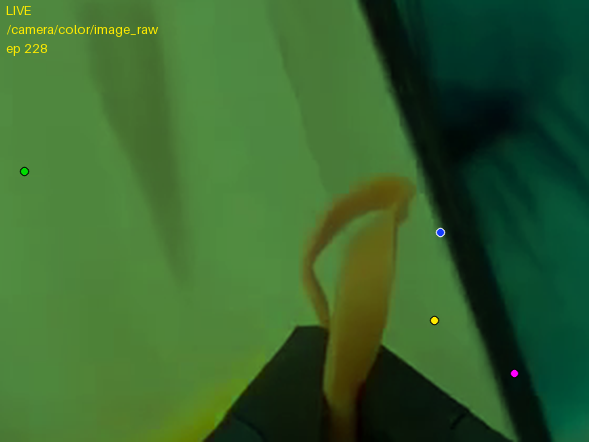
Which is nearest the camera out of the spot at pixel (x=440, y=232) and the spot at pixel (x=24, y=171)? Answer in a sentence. The spot at pixel (x=24, y=171) is nearer.
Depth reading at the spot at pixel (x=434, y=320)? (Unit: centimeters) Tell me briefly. Estimated at 28.8 cm.
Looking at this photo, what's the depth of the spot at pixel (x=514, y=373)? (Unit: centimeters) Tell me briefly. 29.8 cm, roughly.
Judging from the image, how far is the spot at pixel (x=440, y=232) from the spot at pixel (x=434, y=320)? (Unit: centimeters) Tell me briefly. Best guess: 4.0 cm.
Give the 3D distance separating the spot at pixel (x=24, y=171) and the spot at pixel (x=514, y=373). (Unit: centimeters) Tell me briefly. approx 21.6 cm
